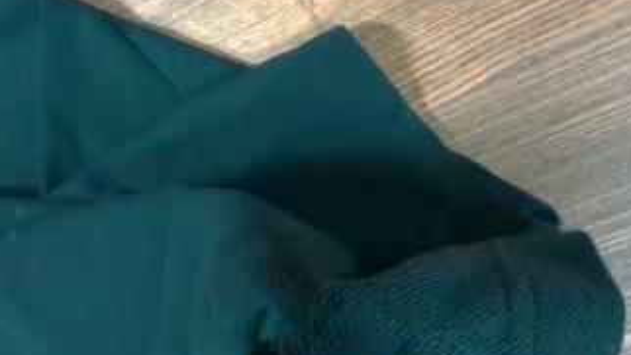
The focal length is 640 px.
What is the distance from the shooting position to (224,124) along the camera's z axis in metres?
0.32

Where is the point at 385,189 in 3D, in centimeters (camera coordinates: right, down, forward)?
(3.2, 0.5, 29.4)

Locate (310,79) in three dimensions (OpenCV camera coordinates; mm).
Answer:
(-2, -47, 301)

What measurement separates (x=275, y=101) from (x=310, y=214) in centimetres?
5.7

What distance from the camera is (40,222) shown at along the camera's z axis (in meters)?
0.34

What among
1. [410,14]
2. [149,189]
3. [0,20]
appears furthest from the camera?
[0,20]

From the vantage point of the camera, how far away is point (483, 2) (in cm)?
28.7

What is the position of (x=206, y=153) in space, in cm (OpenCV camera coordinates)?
(-5.5, -1.2, 31.9)

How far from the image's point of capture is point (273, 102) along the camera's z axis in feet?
1.01

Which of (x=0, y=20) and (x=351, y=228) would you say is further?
(x=0, y=20)

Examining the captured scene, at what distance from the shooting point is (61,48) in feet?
1.14

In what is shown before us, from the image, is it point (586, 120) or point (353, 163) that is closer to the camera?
point (586, 120)

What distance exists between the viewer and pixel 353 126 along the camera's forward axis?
0.30 metres

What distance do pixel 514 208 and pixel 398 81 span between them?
7.7cm

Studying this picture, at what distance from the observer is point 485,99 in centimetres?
28.6

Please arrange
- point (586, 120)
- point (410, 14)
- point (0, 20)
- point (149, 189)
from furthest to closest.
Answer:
point (0, 20), point (149, 189), point (410, 14), point (586, 120)

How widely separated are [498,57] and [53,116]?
23.8 centimetres

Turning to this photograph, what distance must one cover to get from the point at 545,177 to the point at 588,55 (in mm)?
55

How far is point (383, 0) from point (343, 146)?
72 mm

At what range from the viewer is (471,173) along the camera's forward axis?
28.3cm

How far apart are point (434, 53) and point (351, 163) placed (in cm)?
6.3

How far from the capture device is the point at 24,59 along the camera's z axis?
1.169 ft

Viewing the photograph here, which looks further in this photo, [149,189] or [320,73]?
[149,189]
